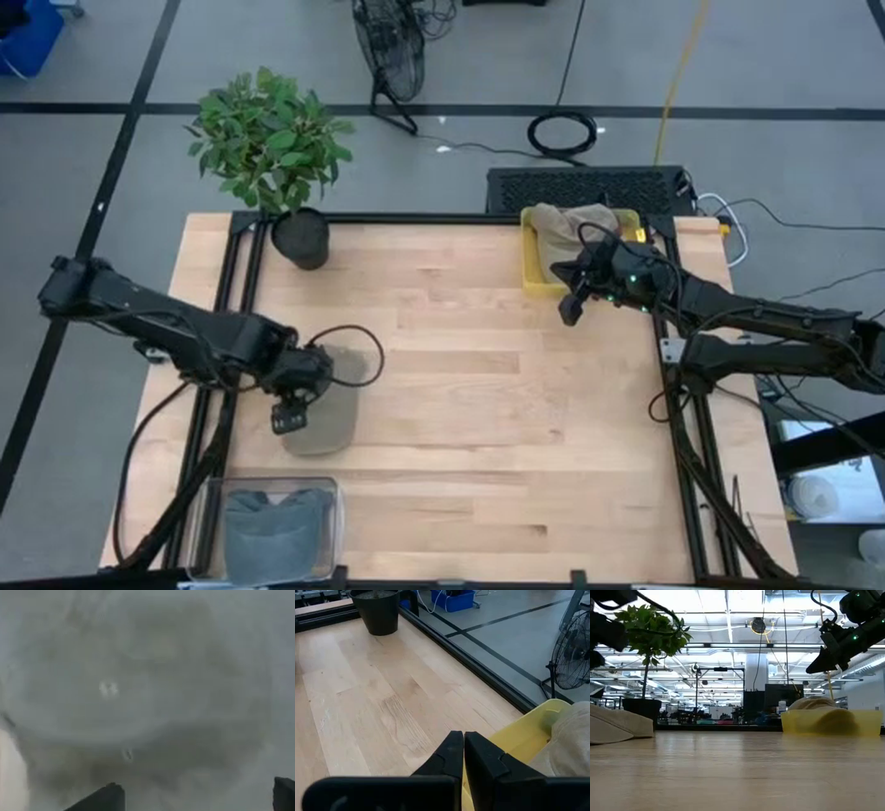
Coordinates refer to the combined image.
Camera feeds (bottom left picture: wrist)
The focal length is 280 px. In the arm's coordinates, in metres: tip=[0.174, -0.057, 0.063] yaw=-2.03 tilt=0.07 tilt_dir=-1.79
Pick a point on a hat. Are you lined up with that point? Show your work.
Hat: at (186, 709)
Where the gripper would land: (179, 731)
Gap right in the image: about 0.004 m
Gap up in the image: about 0.014 m
Image right, in the arm's axes = (cos(yaw), sin(yaw)) = (cos(-2.03), sin(-2.03)) = (-0.443, -0.896)
Image up, in the arm's axes = (-sin(yaw), cos(yaw)) = (0.896, -0.443)
Move = gap right * image right + gap up * image up = 0.004 * (-0.443, -0.896) + 0.014 * (0.896, -0.443) = (0.011, -0.010) m
Target = tip + move = (0.174, -0.057) + (0.011, -0.010) = (0.185, -0.067) m
Length of the move = sqrt(0.011^2 + (-0.010)^2) = 0.015 m
Lined up (within 0.02 m)? 0.015 < 0.02, so yes
